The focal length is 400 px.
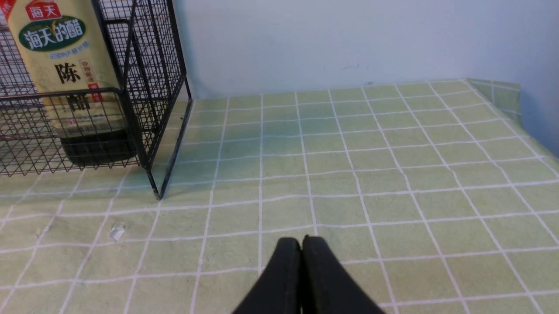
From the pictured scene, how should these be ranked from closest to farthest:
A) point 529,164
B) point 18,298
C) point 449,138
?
1. point 18,298
2. point 529,164
3. point 449,138

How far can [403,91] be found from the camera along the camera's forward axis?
57.0 cm

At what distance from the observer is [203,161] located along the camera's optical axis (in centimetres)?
44.5

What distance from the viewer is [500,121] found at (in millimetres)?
487

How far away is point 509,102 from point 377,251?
430mm

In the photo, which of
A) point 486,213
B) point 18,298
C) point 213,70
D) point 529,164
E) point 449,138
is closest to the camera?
point 18,298

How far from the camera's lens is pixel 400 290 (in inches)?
11.43

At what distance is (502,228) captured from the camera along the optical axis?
1.106 feet

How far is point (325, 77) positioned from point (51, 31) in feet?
1.206

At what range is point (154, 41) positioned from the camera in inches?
18.28

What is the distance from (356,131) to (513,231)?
207 millimetres

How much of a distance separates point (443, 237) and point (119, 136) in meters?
0.296

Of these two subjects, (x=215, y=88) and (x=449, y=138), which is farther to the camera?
(x=215, y=88)

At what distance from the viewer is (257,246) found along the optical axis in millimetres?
333

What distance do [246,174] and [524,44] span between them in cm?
44.4

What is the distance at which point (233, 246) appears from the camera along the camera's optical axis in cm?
33.4

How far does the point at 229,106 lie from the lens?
56.0cm

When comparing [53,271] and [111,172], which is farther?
[111,172]

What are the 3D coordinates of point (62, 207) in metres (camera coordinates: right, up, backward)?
(-0.220, -0.043, -0.388)

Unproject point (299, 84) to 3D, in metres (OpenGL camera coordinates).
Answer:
(0.018, 0.118, -0.583)

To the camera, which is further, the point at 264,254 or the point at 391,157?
the point at 391,157

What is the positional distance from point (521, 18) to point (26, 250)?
0.640m

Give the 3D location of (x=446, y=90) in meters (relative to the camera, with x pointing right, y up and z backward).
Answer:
(0.225, 0.105, -0.566)
